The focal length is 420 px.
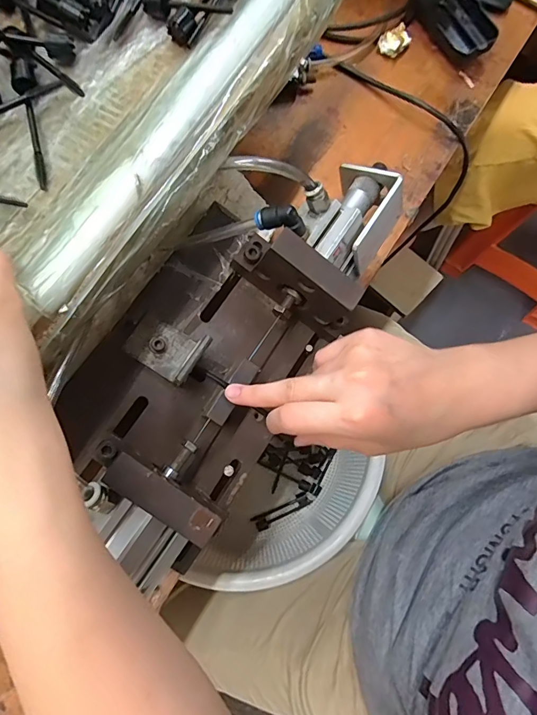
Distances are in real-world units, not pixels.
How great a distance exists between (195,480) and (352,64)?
47.6 centimetres

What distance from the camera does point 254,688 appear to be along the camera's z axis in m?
0.446

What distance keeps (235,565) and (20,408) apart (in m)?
0.421

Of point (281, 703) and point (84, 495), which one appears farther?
point (281, 703)

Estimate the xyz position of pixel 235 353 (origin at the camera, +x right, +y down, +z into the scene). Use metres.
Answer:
(-0.026, -0.003, 0.329)

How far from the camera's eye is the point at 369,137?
1.458 ft

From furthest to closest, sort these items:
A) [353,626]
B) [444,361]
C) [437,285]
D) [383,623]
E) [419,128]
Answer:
[437,285] → [419,128] → [353,626] → [383,623] → [444,361]

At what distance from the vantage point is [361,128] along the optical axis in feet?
1.468

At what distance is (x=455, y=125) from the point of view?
452mm

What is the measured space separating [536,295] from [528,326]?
95 mm

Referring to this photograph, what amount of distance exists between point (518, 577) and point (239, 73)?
336mm

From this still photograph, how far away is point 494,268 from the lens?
1.123 meters

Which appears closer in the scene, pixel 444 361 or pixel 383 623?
pixel 444 361

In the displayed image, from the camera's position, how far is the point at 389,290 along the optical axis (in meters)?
0.990

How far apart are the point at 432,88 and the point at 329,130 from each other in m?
0.134

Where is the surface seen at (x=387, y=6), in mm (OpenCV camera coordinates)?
(143, -422, 501)

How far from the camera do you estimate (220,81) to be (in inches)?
10.28

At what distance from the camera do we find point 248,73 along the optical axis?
0.897ft

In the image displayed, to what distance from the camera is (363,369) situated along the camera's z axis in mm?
236

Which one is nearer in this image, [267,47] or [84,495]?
[84,495]

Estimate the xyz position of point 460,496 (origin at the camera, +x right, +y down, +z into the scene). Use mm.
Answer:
(165, 120, 360)

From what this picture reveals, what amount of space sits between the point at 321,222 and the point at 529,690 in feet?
0.924

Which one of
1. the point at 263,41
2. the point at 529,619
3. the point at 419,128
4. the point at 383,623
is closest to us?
the point at 529,619
